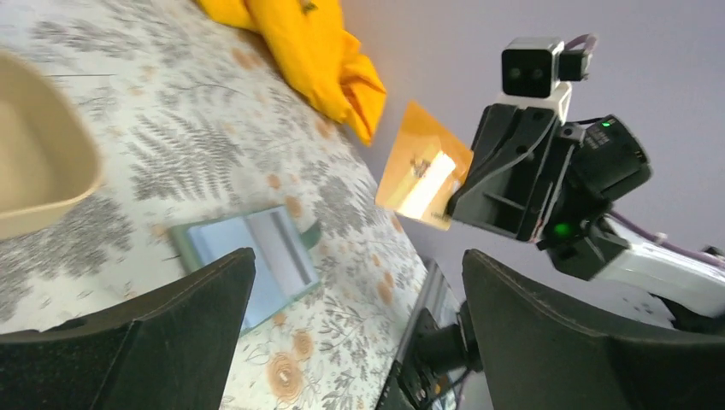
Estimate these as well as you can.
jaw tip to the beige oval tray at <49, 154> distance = 218 millimeters.
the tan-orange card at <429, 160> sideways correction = 37 millimeters to the right.
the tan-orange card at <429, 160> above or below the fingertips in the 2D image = Above.
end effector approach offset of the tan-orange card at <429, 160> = 67 millimeters.
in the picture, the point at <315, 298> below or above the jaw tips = Below.
